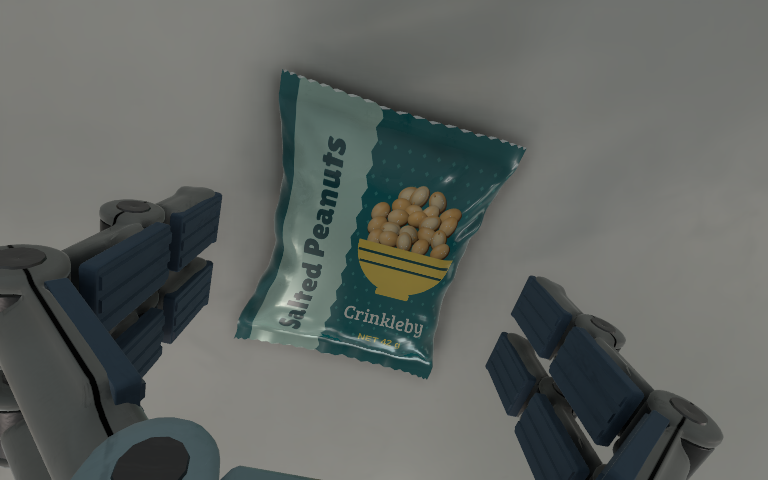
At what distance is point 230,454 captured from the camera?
248 mm

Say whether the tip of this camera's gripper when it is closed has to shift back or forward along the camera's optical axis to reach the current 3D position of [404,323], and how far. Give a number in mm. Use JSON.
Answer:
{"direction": "forward", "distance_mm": 33}

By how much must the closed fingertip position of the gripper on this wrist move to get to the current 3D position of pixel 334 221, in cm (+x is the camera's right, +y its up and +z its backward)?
(-1.5, 2.7, -1.2)

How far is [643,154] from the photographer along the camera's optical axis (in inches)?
6.98

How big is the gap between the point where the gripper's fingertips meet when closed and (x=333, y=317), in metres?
0.04

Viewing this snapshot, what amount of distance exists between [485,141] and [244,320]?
14.6cm

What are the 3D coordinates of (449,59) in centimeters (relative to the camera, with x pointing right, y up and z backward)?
(2.9, 7.9, -16.0)

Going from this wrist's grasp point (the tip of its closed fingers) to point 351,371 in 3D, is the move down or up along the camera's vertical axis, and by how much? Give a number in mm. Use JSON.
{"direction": "down", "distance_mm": 61}

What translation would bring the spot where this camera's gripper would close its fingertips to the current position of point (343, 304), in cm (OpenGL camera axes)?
(-1.3, -1.1, -2.8)

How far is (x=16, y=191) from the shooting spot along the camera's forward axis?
7.05 inches

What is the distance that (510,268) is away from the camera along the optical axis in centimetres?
19.9

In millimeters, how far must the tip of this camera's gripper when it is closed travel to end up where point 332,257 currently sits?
27

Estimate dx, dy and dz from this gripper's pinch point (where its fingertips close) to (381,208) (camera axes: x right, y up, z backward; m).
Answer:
(0.005, 0.033, -0.011)

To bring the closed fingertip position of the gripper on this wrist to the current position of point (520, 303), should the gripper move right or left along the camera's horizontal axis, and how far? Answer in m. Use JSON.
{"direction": "right", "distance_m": 0.061}

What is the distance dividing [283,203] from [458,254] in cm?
8.3

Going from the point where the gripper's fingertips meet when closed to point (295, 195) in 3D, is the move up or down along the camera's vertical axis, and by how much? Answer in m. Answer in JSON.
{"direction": "up", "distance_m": 0.038}

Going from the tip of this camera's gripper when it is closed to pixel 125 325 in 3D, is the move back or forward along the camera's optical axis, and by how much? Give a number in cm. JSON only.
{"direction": "back", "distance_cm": 4.8}

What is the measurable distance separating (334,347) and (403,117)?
0.12m

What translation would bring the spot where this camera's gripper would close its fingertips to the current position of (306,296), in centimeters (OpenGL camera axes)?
(-3.0, -0.7, -2.6)

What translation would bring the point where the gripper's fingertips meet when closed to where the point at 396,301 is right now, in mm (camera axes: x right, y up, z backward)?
(12, -10, -28)
